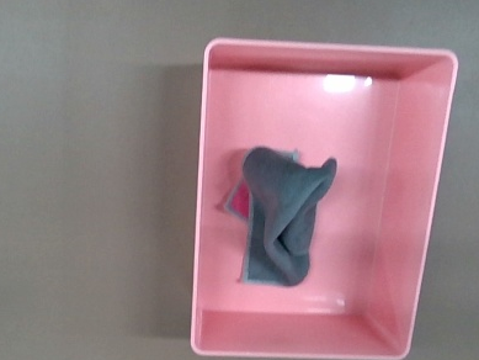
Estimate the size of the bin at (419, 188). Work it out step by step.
Actual size ≈ 32.5 cm
Edge pixels: (315, 358), (331, 44)
Apparent size = √((331 − 315)² + (358 − 44)²) = 314 px
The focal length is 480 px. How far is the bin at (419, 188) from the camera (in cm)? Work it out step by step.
Distance from the camera = focal length × actual size ÷ apparent size = 480 × 32.5 ÷ 314 = 49.7 cm
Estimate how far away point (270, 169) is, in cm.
50.8
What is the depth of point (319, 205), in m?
0.584
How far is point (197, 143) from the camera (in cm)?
56.2
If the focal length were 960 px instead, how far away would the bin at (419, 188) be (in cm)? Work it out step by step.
Distance from the camera = focal length × actual size ÷ apparent size = 960 × 32.5 ÷ 314 = 99.4 cm
